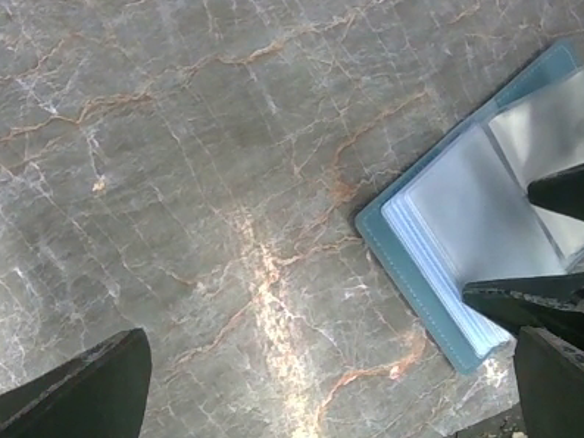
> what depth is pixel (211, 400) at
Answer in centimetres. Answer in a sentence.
Pixel (211, 400) sits 27.7 cm from the camera.
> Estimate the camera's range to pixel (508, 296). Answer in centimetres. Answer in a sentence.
The camera sees pixel (508, 296) at a depth of 26.4 cm.
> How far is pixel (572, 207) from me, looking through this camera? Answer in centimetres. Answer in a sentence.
Along the camera's viewing axis, pixel (572, 207) is 30.4 cm out.
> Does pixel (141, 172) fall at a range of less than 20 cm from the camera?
No.
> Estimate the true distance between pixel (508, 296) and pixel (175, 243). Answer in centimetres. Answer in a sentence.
From pixel (508, 296) to pixel (175, 243) it is 14.3 cm.
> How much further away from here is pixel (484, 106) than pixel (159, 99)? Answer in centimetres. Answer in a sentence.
Behind pixel (159, 99), at a greater camera distance, sits pixel (484, 106), by 4.9 cm.
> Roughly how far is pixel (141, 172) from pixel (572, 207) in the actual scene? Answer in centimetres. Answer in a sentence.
The distance separating pixel (141, 172) and pixel (572, 207) is roughly 20.2 cm.
